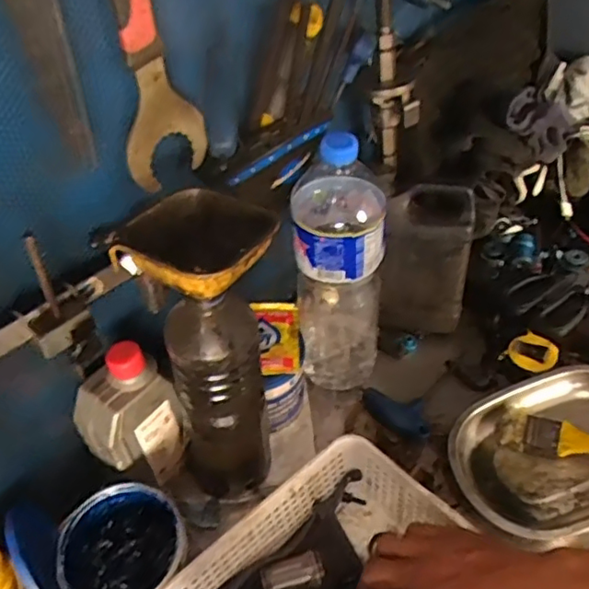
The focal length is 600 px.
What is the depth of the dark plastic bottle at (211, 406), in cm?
54.1
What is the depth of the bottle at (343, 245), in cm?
61.6
